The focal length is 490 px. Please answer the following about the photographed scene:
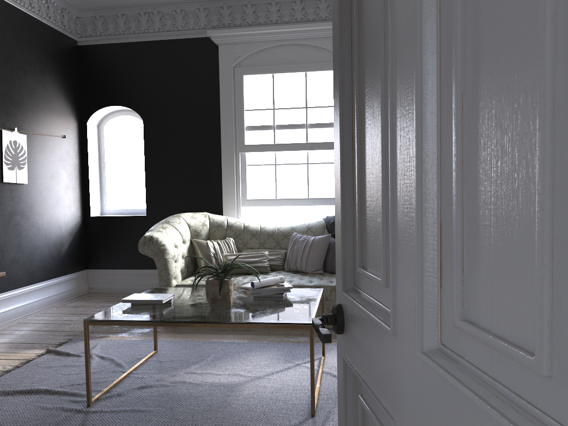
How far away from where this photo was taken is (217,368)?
377 cm

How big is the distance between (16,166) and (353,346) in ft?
18.0

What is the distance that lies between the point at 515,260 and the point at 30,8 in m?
6.69

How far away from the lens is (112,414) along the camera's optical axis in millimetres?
3003

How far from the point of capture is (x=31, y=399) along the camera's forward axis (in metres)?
3.25

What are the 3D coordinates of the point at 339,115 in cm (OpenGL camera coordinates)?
(14, 27, -123)

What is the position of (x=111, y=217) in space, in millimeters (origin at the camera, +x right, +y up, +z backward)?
(-2430, 80, -6917)

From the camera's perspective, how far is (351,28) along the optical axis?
3.90ft

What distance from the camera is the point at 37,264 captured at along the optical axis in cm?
593

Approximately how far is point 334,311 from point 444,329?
572 mm

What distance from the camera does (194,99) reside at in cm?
666

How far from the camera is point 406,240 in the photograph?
2.67ft

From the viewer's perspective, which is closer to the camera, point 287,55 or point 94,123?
point 287,55

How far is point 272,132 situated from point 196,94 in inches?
46.5

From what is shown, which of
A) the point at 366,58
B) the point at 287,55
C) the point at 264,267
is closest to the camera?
the point at 366,58

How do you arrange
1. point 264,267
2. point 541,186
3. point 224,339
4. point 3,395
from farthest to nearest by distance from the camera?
point 264,267, point 224,339, point 3,395, point 541,186

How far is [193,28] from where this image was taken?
657cm

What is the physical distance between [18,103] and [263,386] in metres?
4.42

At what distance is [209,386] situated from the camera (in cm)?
341

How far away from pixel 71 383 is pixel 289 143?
12.9 ft

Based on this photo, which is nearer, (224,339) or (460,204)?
(460,204)

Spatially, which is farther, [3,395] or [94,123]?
[94,123]

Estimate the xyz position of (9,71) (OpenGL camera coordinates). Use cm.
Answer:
(-306, 168, -547)
